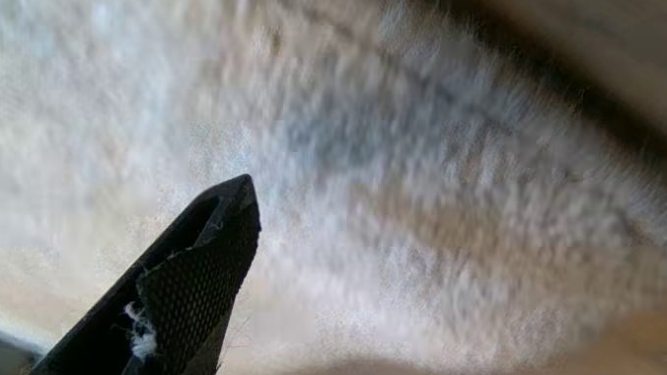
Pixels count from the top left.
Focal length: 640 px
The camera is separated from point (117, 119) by 18 cm.
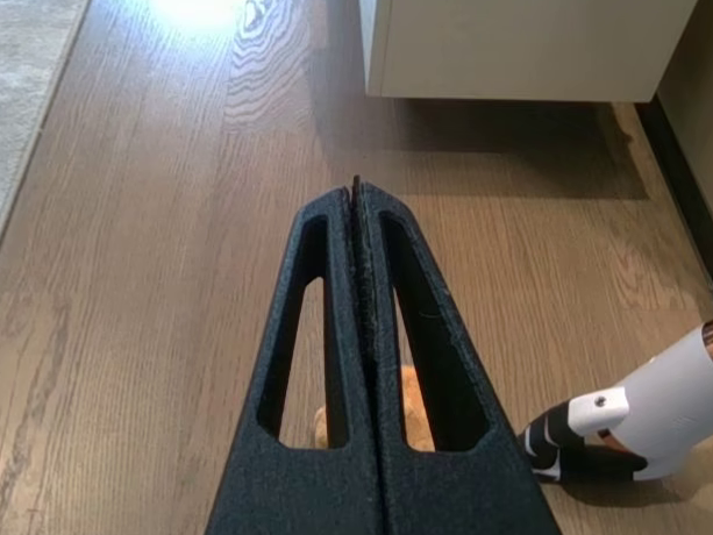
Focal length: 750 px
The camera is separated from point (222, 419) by 81 cm.
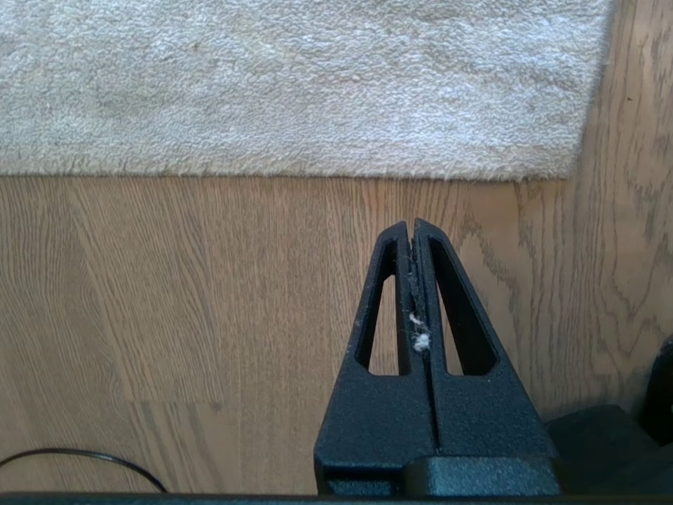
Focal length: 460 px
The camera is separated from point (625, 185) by 42 cm.
